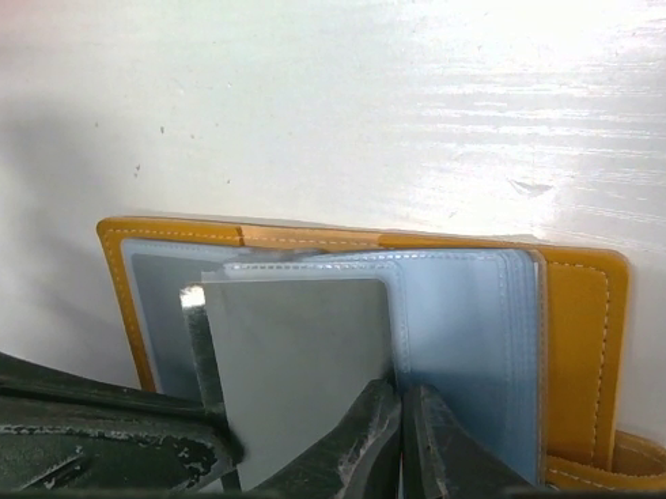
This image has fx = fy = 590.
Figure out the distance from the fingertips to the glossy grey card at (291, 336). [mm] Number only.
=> 34
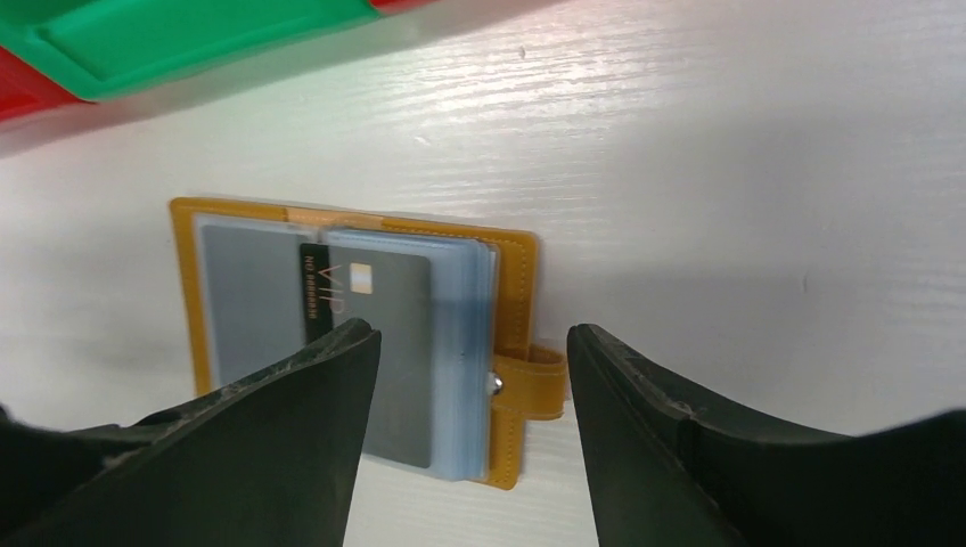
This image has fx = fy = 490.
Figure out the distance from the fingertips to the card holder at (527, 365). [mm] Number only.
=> 36
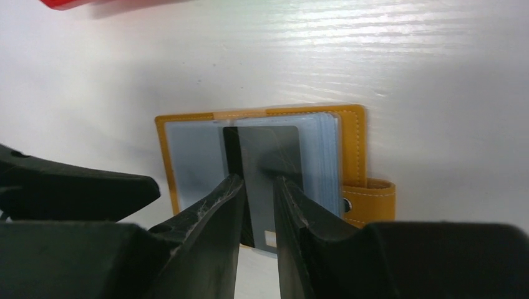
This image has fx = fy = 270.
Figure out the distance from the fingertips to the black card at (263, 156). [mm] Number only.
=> 26
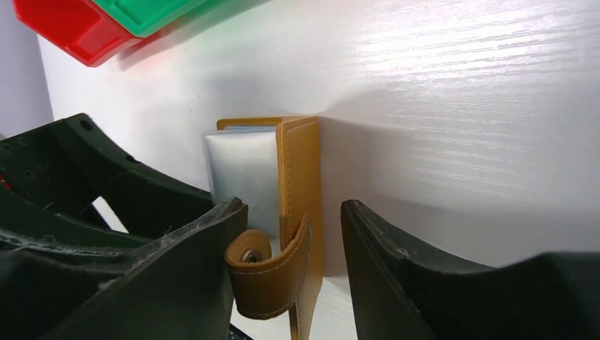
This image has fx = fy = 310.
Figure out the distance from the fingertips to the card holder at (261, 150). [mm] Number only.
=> 33
